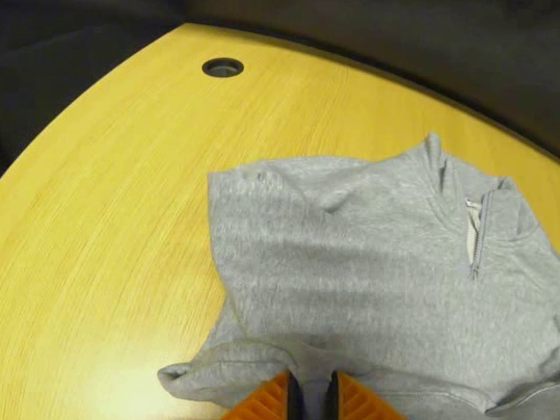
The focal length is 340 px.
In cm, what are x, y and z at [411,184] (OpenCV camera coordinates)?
(12.0, -2.8, 28.8)

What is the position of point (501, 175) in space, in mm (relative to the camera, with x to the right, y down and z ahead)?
(287, -59, 365)

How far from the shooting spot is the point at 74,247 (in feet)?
0.752

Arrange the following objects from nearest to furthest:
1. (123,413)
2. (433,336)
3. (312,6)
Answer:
(123,413) < (433,336) < (312,6)

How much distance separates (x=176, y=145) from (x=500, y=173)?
1.284 feet

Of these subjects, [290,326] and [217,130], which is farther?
[217,130]

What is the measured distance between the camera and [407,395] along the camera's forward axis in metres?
0.176

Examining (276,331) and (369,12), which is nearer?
(276,331)

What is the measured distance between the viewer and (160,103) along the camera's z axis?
32.9 centimetres

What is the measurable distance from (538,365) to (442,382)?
124 millimetres

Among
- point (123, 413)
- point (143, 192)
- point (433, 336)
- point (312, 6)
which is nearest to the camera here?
point (123, 413)

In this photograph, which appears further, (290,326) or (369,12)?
(369,12)

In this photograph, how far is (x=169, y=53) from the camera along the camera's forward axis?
0.381 metres

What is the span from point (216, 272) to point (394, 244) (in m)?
0.143

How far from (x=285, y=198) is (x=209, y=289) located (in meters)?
0.096

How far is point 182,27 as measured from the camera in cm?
41.9

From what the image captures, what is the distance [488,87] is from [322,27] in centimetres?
23.8

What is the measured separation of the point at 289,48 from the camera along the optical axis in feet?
1.376

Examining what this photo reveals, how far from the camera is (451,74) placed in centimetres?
36.8

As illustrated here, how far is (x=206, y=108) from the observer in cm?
33.3

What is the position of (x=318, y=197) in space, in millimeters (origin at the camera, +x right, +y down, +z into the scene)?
(31, -12, 265)

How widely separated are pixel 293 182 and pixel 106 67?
0.363 m

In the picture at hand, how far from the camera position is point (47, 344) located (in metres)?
0.183
